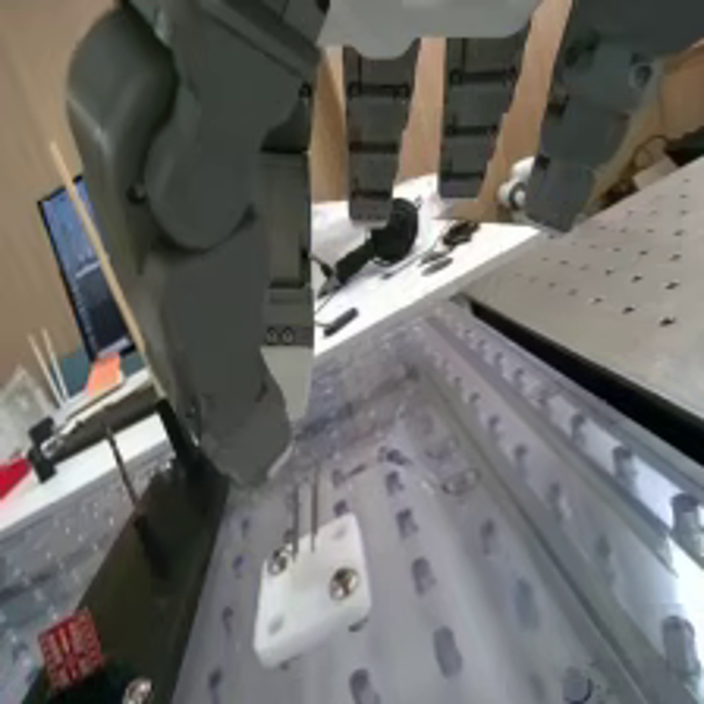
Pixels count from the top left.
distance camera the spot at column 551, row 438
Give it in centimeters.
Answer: 16.9
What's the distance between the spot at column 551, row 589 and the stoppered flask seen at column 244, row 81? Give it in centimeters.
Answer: Not in view.
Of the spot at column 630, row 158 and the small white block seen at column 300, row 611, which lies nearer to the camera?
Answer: small white block seen at column 300, row 611
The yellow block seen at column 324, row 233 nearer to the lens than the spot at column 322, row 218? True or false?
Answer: Not in frame.
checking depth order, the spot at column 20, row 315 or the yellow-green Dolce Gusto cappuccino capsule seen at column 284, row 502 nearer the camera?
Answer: No yellow-green Dolce Gusto cappuccino capsule visible.
